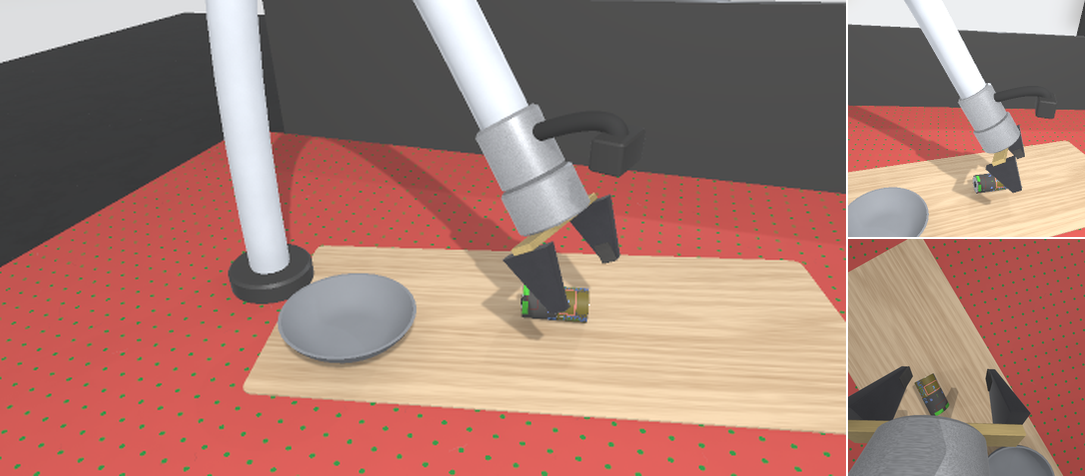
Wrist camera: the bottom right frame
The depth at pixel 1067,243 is 0.199 m.
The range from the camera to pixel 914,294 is 0.191 m.
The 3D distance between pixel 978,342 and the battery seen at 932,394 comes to 0.118 m.
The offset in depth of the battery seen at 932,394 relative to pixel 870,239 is -0.033 m.
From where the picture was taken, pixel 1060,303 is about 0.198 m away.
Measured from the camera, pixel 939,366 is 0.191 m away.
